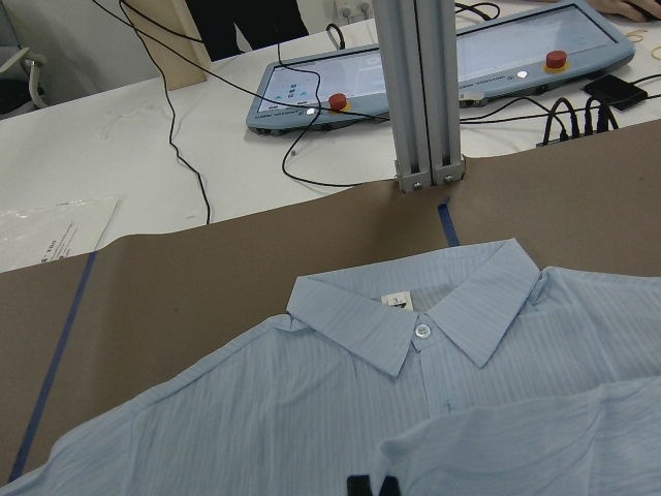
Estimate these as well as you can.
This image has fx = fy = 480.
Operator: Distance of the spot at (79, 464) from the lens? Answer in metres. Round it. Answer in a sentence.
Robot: The depth of the spot at (79, 464) is 0.38 metres.
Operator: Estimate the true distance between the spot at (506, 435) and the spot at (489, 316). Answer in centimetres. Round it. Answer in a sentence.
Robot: The direct distance between the spot at (506, 435) and the spot at (489, 316) works out to 10 centimetres.
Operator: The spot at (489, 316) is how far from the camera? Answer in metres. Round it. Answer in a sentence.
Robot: The spot at (489, 316) lies at roughly 0.39 metres from the camera.
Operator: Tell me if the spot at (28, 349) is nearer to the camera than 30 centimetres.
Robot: no
